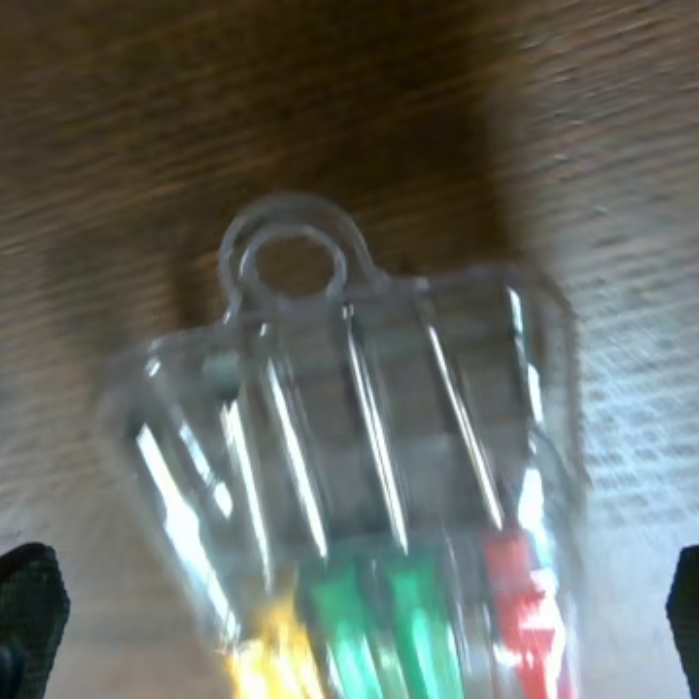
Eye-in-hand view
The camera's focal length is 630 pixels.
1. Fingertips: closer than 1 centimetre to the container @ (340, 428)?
No
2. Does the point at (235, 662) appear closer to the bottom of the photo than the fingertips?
Yes
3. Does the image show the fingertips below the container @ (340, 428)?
Yes
